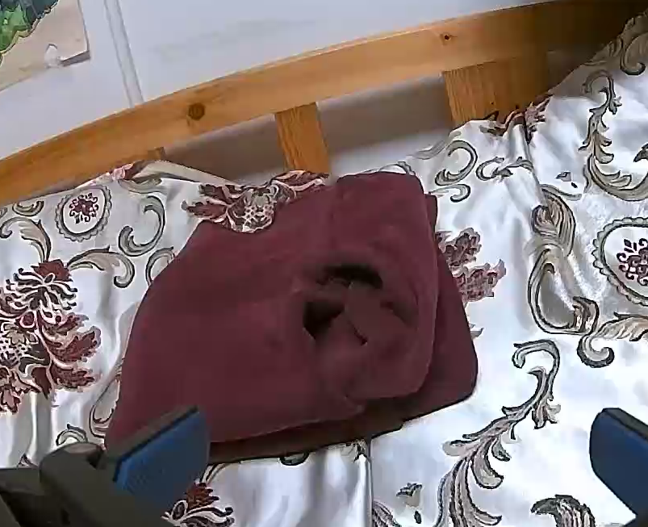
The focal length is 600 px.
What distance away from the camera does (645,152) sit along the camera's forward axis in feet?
1.38

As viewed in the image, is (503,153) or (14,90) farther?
(14,90)

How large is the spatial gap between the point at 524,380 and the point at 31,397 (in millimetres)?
376

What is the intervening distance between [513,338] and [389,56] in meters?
0.38

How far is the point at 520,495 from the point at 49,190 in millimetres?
659

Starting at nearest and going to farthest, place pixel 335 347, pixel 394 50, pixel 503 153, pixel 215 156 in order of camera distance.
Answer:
pixel 335 347 → pixel 503 153 → pixel 394 50 → pixel 215 156

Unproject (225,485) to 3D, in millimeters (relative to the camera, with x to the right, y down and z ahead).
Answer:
(-62, 132, 339)

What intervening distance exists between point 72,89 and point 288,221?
1.330ft

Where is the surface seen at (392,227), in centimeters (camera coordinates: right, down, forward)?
(4.4, -2.3, 38.6)

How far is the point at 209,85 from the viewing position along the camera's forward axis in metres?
0.65

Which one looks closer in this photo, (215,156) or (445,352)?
(445,352)

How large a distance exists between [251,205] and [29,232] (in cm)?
24.7

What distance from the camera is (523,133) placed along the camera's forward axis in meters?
0.53

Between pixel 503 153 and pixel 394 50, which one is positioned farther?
pixel 394 50

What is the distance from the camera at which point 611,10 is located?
58.3 centimetres

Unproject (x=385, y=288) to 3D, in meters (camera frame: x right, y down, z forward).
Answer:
(0.035, 0.014, 0.339)

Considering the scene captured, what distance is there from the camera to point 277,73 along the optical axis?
0.64 metres

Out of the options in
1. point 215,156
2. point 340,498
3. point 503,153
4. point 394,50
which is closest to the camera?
point 340,498

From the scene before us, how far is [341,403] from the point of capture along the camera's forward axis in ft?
1.05

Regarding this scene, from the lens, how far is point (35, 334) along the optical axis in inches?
19.88

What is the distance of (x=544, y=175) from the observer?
18.55 inches

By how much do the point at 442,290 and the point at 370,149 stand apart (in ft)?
1.21

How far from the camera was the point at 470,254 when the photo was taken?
0.43m
